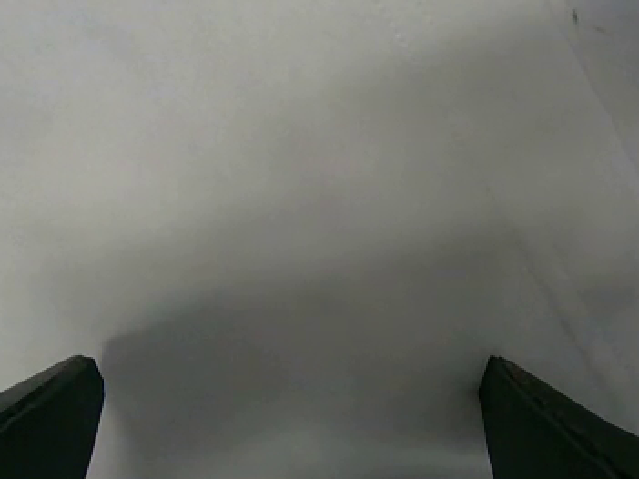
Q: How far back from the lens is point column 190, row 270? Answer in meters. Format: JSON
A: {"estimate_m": 0.147}
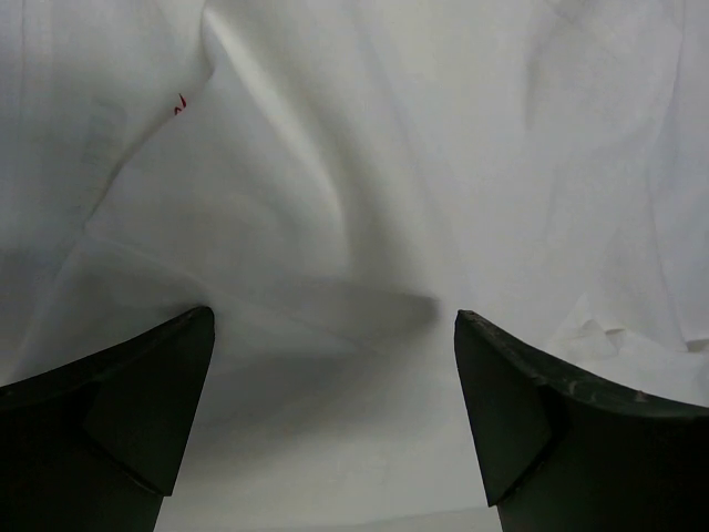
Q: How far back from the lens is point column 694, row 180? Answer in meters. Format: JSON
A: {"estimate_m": 0.232}
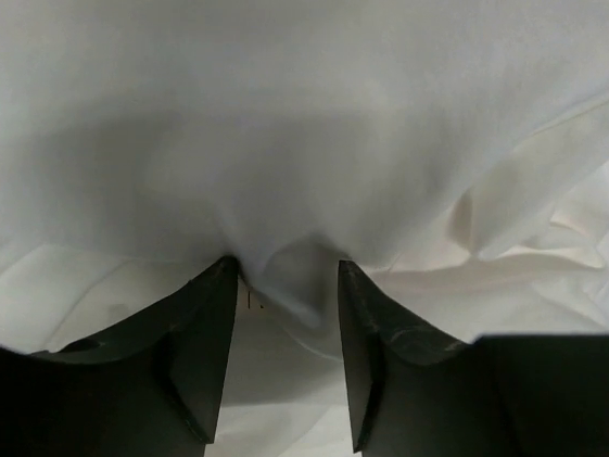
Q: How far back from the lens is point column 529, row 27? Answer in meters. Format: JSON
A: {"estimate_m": 0.115}
